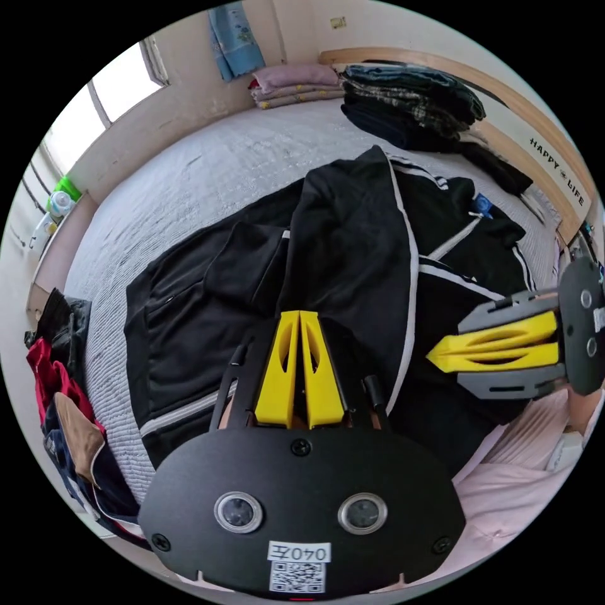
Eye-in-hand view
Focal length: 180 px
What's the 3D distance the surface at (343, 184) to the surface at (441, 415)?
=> 0.357 metres.
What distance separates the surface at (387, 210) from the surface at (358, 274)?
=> 0.129 metres.
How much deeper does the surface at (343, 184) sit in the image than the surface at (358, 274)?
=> 0.067 metres.
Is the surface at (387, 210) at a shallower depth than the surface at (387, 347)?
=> No.
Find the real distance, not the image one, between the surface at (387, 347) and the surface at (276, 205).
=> 0.269 metres.
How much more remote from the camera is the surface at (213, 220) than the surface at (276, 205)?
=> 0.041 metres.
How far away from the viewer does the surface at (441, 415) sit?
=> 0.133 metres.
